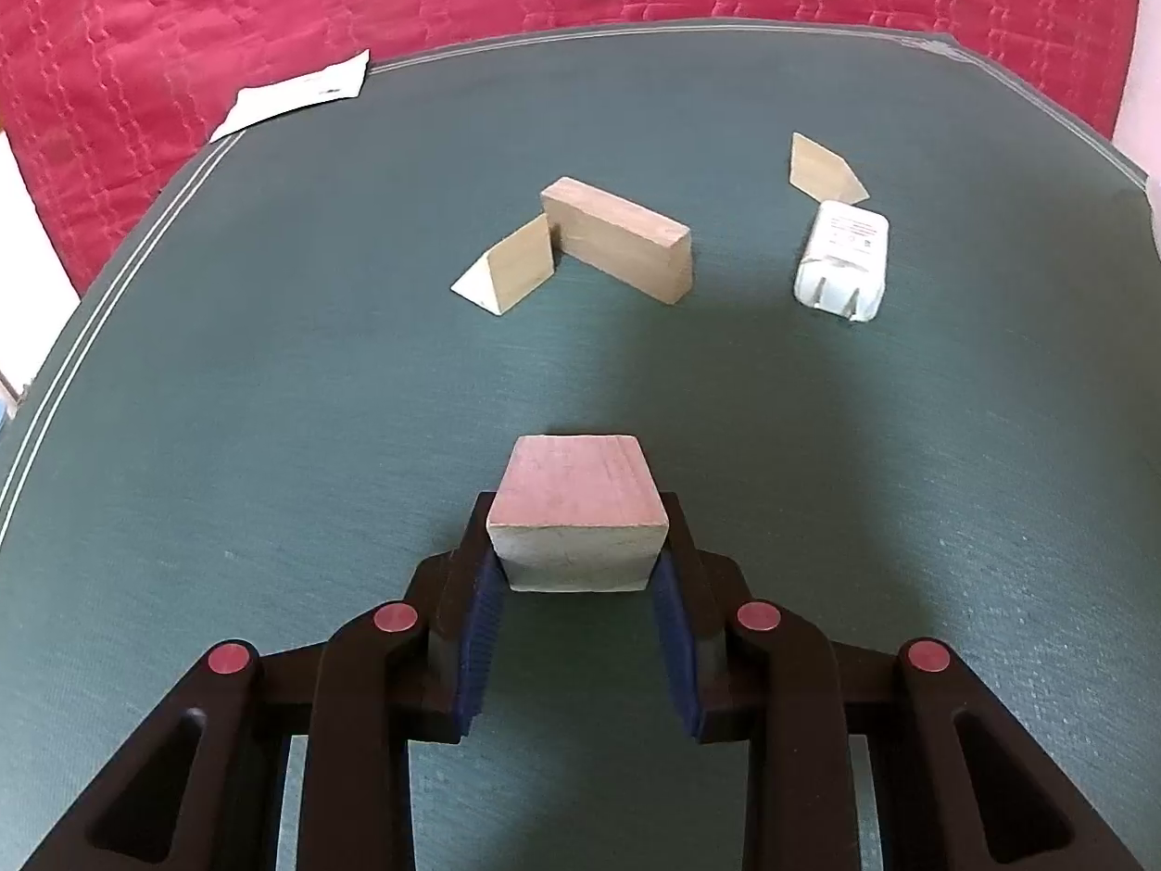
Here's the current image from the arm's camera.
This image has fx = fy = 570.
<question>Which side of the white charger, left or right from the camera's view, can a gripper come in from sideways with no risk of bumping the wooden wedge?</question>
<answer>Right</answer>
<question>Keeping the wooden wedge visible while masking the white charger, from which side of the image should a card slide in: right or left?</question>
<answer>Right</answer>
<question>If depth keying removed only the more distant of the pale wooden block at (576, 510) and the wooden wedge, would the wooden wedge stay in the picture?</question>
<answer>No</answer>
<question>Towing the wooden wedge and the pale wooden block at (576, 510) away from the lens together, is the wooden wedge the trailing one?</question>
<answer>No</answer>
<question>Would you be wrong to say the white paper at (297, 98) is in neither the centre nor the left of the picture?</question>
<answer>Yes</answer>
